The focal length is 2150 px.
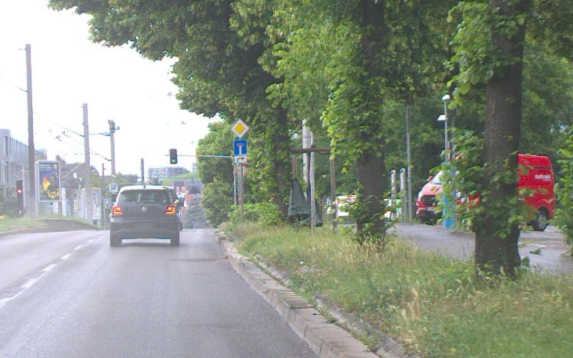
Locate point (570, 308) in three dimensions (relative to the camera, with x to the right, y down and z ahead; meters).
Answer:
(2.30, 1.04, 17.56)

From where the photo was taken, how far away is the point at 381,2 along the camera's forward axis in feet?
101

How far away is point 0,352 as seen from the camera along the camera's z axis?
61.5 ft

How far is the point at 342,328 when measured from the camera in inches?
761

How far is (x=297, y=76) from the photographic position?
5138 cm

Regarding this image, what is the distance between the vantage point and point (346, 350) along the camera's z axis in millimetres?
17449

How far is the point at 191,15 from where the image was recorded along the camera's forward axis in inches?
1976

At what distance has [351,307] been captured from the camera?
69.4ft

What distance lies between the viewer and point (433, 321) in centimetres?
1733

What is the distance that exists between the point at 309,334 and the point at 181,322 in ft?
7.05

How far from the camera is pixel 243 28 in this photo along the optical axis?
5000cm

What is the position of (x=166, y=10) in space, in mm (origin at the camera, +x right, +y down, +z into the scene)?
(-2880, -3992, 51285)

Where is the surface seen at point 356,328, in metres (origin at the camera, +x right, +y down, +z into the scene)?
(0.63, 1.33, 19.28)
